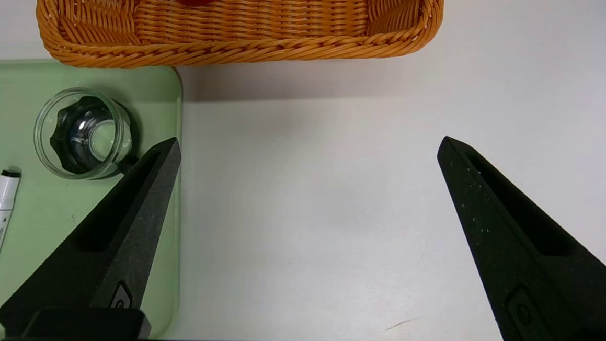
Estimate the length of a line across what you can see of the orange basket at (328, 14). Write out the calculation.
Physical size ≈ 29.2 cm
Opposite edges: (37, 19), (441, 19)
Size in the image = 441 - 37 = 404 px
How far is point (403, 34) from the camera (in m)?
0.234
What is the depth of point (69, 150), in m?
0.305
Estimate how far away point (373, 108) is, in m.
0.327
